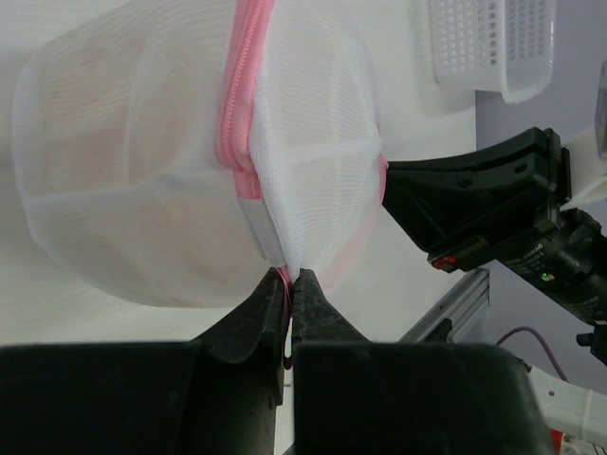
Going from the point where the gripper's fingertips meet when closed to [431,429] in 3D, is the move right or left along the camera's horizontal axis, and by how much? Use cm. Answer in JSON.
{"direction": "right", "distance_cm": 1.6}

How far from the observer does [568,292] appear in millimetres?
253

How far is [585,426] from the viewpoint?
0.423 metres

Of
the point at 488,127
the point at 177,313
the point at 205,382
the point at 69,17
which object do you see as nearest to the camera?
the point at 205,382

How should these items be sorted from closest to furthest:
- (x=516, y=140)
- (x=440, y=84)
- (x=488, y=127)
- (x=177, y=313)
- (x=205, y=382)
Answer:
1. (x=205, y=382)
2. (x=516, y=140)
3. (x=177, y=313)
4. (x=440, y=84)
5. (x=488, y=127)

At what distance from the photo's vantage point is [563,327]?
717 mm

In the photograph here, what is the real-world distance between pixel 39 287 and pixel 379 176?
0.730 feet

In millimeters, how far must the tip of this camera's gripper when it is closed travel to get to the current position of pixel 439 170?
156

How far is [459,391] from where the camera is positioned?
31mm

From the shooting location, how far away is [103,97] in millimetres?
182

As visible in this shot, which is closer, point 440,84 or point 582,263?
point 582,263

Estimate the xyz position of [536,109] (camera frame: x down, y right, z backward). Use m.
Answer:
(-0.218, 0.406, -0.647)

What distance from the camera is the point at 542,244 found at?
236 mm

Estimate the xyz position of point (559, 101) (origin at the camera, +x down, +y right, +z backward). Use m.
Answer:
(-0.222, 0.429, -0.623)

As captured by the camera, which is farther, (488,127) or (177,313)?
(488,127)

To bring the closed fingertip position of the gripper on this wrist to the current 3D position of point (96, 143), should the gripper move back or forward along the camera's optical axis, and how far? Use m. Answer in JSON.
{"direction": "forward", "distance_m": 0.033}

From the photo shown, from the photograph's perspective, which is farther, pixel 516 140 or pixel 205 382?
pixel 516 140

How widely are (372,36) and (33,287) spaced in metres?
0.402

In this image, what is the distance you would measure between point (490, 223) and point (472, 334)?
60.2 centimetres

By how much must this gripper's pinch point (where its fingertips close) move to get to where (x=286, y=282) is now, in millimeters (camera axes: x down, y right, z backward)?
(0, -1, 26)

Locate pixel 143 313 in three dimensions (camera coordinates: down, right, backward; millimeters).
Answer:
(56, -114, -259)

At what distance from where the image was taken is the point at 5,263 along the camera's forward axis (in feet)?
0.655

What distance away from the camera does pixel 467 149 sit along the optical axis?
2.131 ft

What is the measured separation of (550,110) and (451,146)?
20.0cm

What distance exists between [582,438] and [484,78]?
450mm

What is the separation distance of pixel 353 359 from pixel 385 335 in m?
0.501

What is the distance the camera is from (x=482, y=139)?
712mm
